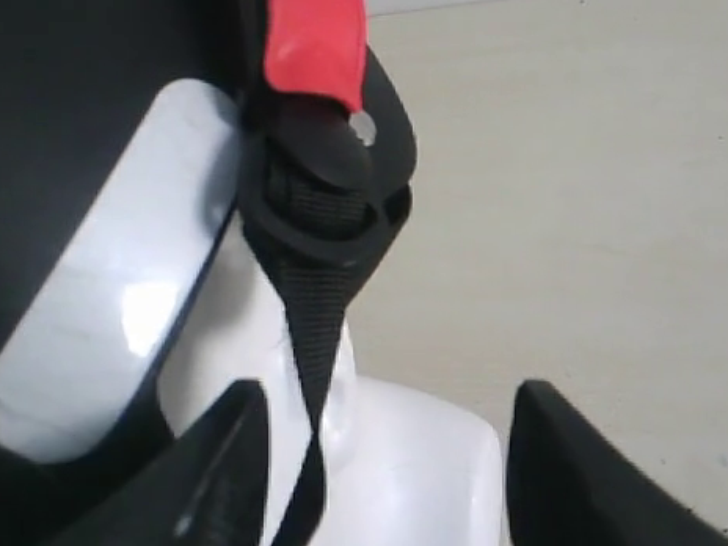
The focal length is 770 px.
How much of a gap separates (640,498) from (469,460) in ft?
1.037

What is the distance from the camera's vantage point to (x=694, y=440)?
409 millimetres

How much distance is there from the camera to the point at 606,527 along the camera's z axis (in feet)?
0.256

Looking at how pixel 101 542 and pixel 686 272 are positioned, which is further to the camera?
pixel 686 272

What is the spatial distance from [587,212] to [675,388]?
13.0 centimetres

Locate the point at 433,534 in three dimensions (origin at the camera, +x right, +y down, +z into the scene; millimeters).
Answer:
(33, 122, 371)

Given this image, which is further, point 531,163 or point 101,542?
point 531,163

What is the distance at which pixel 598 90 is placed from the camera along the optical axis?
21.60 inches

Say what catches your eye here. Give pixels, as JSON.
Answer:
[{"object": "red buckle", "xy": [313, 32]}]

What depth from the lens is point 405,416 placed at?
1.322 ft

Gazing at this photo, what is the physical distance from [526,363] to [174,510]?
401 millimetres

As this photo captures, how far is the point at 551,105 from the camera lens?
0.557 metres

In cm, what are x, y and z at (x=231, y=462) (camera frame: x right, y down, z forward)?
(-1.6, 2.2, 9.5)

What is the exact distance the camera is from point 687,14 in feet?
1.814

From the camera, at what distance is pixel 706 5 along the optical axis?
0.551m

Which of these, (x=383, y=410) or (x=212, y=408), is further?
(x=383, y=410)

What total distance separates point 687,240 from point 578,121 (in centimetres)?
12.5

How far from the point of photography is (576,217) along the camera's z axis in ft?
1.647
